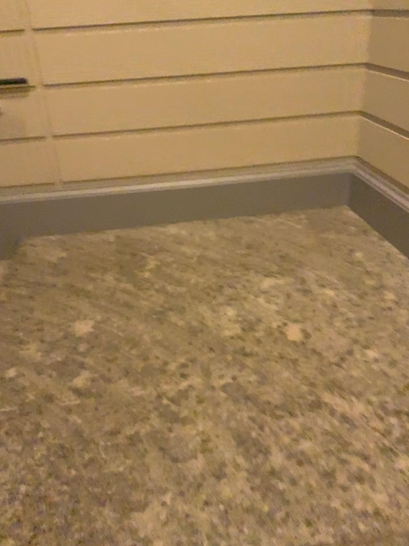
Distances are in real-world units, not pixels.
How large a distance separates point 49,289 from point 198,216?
121 cm

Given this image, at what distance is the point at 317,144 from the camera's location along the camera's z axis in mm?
3327

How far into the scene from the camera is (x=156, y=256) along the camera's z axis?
9.50 feet

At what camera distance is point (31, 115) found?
117 inches

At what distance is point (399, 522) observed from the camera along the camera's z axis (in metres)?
1.38

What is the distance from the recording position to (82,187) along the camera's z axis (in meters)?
3.21

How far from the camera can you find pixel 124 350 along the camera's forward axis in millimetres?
2117

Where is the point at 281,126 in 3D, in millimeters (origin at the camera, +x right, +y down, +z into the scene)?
(523, -995, 3246)

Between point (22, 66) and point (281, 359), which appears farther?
point (22, 66)

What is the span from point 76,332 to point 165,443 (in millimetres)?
820

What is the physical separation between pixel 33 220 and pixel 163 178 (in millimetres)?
917

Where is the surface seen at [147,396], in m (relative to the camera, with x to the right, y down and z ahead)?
(-0.22, 0.48, 1.85)

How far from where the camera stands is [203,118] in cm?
314

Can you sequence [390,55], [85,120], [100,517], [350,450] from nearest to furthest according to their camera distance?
[100,517], [350,450], [390,55], [85,120]

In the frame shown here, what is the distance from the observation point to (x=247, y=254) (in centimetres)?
287

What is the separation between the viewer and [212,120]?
315cm

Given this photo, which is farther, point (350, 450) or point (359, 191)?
point (359, 191)

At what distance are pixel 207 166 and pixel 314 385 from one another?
6.19 feet

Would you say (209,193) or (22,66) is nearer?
(22,66)

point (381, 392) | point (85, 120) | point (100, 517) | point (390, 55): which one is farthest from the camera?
point (85, 120)

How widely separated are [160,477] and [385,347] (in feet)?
3.65

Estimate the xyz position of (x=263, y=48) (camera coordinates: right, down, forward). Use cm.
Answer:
(37, -141, 300)

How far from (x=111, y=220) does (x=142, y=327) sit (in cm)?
126
